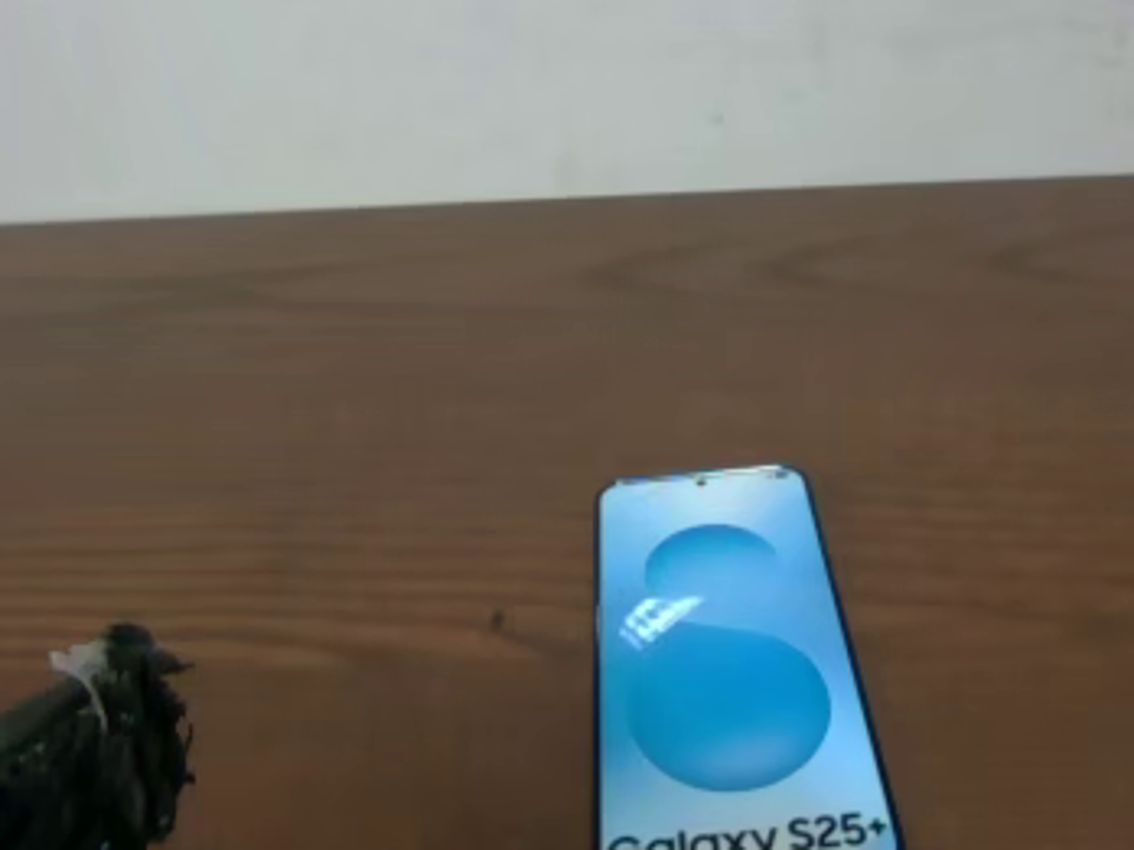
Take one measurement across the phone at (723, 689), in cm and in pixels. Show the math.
Actual size: about 7.1 cm
Edge pixels: (597, 701), (854, 677)
Apparent size = sqrt((854 - 597)^2 + (701 - 677)^2) = 258 px
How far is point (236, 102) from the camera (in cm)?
58.3
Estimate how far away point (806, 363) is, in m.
0.451
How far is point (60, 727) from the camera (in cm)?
8.3
